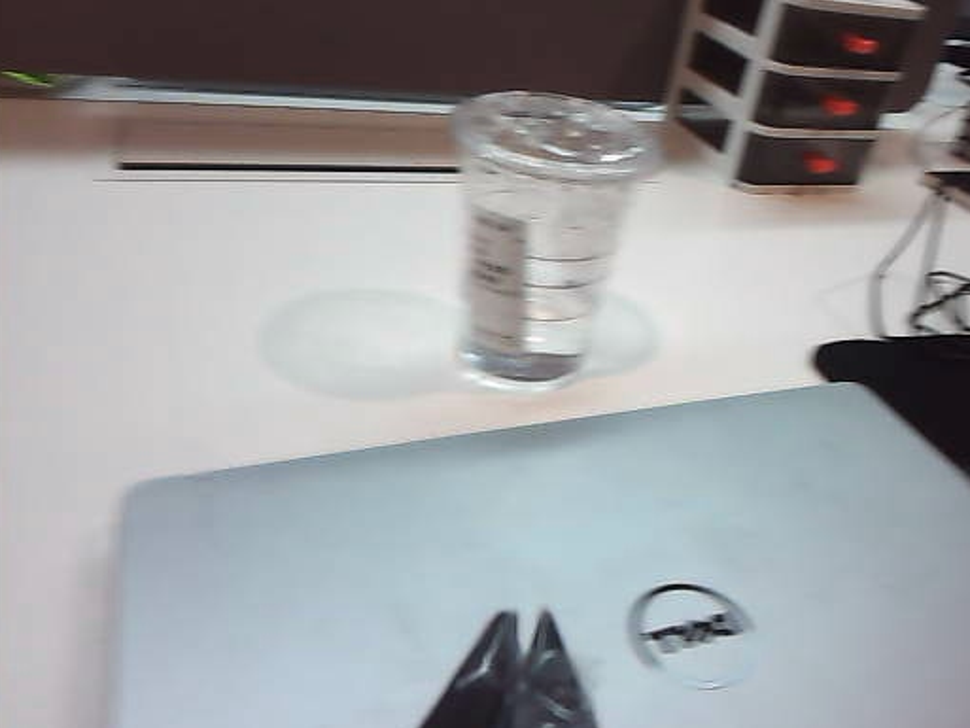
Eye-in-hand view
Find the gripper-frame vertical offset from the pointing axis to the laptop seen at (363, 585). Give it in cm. It's 12.6 centimetres down in the gripper's frame.
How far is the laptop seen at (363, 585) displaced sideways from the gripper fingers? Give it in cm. 6.7 centimetres to the left, roughly.
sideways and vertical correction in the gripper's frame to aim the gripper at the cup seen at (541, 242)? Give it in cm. Shift 2.1 centimetres to the left and 7.5 centimetres down.
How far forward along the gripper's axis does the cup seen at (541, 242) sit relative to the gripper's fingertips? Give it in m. Still 0.265 metres.
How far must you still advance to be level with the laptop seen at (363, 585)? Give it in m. About 0.125 metres.
